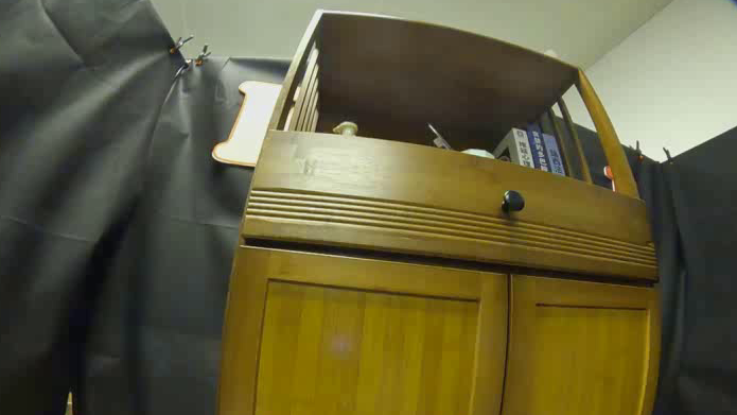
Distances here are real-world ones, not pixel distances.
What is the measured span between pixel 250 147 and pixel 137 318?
51.2 cm

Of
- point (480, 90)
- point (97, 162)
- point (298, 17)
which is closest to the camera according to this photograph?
point (97, 162)

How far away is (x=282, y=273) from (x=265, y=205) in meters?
0.075

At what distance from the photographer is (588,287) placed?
0.321 meters

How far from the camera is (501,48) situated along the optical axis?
0.589 metres

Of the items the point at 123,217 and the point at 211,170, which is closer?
the point at 123,217

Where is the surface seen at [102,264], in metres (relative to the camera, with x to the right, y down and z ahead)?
(-0.507, 0.094, 0.493)

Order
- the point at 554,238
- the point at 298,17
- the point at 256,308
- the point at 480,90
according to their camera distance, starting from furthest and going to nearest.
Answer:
1. the point at 298,17
2. the point at 480,90
3. the point at 554,238
4. the point at 256,308

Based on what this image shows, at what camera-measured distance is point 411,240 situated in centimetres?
30.6

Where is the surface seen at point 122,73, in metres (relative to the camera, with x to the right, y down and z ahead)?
(-0.514, -0.367, 0.539)

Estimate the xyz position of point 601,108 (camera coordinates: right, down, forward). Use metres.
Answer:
(0.449, -0.246, 0.526)

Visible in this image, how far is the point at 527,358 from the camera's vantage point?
0.277 metres

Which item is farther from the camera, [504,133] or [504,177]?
[504,133]

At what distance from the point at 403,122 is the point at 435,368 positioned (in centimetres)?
66.5

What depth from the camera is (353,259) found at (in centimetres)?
28.9

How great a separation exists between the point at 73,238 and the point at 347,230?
47.9 centimetres

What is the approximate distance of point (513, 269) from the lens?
1.041ft

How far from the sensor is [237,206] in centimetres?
72.7

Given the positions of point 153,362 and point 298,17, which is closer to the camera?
point 153,362

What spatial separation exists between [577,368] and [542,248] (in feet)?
0.519

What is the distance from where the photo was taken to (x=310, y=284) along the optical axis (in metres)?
0.274

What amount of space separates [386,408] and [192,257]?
1.889 ft

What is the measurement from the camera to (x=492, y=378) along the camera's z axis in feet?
0.865
